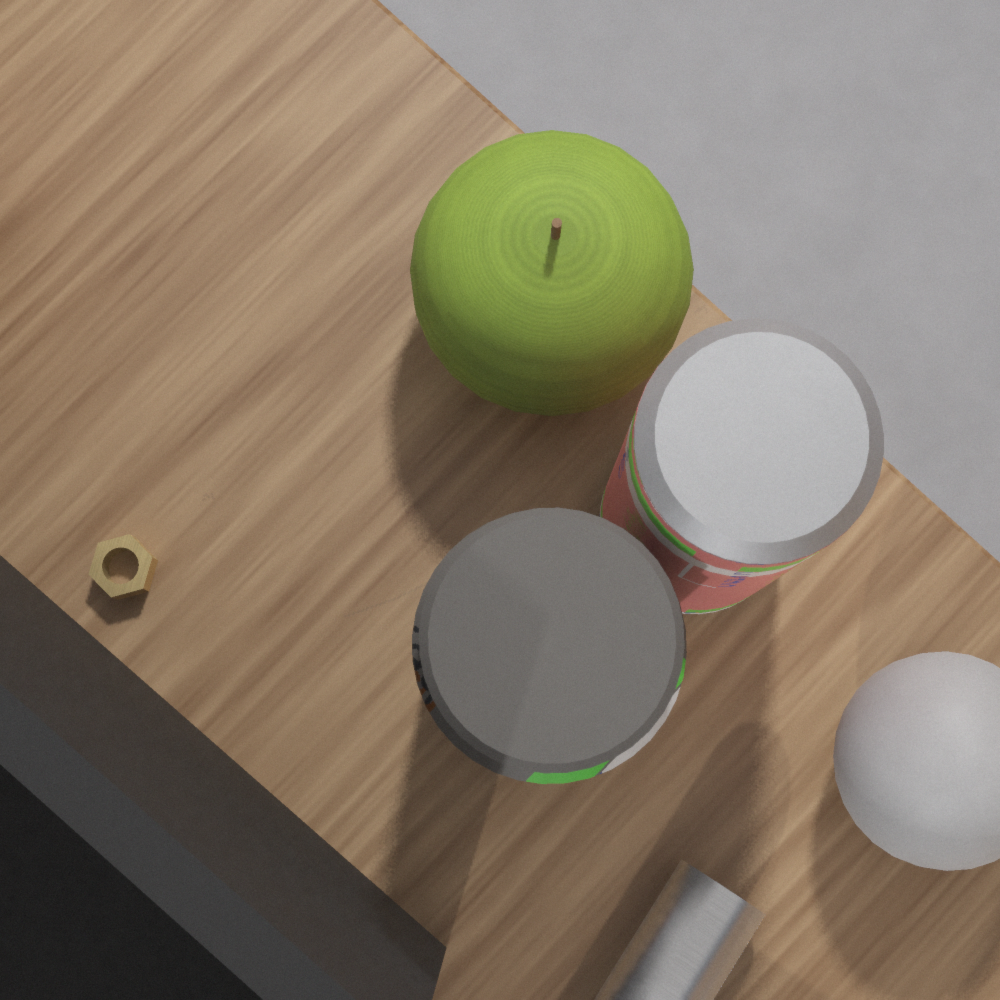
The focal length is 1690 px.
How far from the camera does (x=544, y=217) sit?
16.81 inches

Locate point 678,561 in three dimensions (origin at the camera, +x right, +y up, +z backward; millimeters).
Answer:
(41, -14, -385)

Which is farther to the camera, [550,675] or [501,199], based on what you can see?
[501,199]

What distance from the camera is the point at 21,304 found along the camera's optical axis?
49.6 cm

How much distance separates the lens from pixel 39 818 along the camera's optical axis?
1.546 feet

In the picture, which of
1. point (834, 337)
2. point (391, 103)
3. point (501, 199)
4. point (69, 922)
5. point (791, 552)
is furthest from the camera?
point (834, 337)

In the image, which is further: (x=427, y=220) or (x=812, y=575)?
(x=812, y=575)

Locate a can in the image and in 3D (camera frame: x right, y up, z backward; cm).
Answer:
(745,458), at (5.1, 0.9, -35.3)

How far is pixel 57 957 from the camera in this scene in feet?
1.527

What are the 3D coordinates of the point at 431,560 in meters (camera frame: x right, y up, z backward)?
(-0.020, -0.017, -0.485)

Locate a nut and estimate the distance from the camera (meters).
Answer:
[105,559], 0.479 meters

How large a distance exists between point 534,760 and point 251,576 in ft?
0.517

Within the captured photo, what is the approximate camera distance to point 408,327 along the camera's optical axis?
1.625ft

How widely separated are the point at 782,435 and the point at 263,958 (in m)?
0.149

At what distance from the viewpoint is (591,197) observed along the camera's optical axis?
1.409 ft

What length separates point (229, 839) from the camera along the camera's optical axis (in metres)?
0.351

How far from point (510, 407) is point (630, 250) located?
2.21 inches

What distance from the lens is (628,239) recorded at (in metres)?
0.430

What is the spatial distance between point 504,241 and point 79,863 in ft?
0.683
